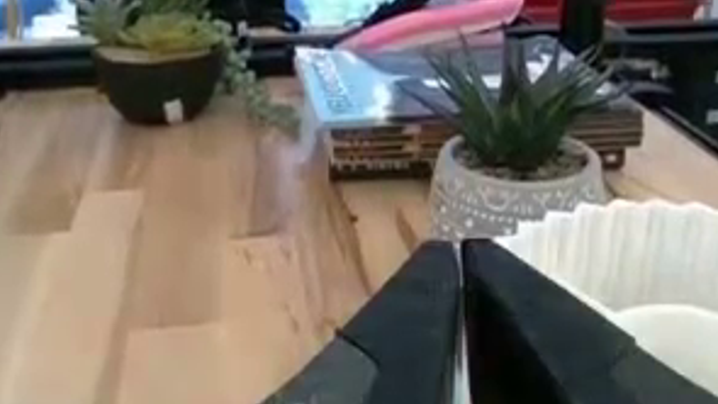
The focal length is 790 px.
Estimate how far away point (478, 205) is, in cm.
42.8
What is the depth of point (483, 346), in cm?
8.8
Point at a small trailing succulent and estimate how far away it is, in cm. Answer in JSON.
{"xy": [147, 13], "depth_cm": 70.0}
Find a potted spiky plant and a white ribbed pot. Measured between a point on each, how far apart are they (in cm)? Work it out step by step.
Potted spiky plant: at (169, 57), depth ≈ 69.8 cm
White ribbed pot: at (483, 205), depth ≈ 42.6 cm
Difference in the image plane ≈ 26.8 cm
Depth difference = 69.8 − 42.6 = 27.2 cm
Distance = √(difference in the image plane² + depth difference²) = √(26.8² + 27.2²) = 38.2 cm
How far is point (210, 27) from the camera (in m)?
0.717
